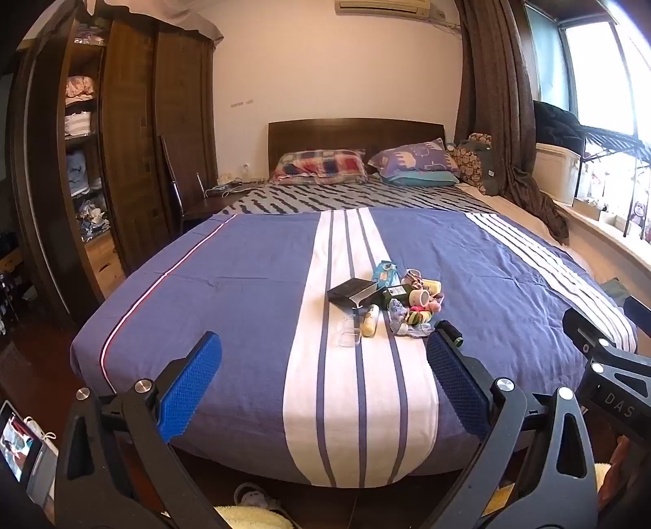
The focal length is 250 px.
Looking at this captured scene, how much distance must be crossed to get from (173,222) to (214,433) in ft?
5.36

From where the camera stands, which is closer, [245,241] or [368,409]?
[368,409]

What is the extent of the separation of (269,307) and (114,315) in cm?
37.6

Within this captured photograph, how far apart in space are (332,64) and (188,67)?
117.9 cm

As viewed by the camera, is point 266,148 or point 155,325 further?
point 266,148

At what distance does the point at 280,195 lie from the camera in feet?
4.59

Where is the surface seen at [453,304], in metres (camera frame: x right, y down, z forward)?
(0.239, 0.078, 0.429)

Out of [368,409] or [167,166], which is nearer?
[368,409]

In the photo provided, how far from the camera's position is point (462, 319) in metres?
0.38

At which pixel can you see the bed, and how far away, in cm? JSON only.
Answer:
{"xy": [228, 285], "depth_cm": 53.1}

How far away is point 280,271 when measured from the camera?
586mm

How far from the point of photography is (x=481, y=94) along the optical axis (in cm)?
131.3

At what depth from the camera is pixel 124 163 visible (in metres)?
1.01

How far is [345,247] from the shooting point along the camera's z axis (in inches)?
27.25

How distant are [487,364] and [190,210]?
1807mm

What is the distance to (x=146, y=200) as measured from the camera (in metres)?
1.27

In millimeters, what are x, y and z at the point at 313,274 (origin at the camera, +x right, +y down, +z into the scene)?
(-29, 24, 567)

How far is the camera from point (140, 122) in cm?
104.3
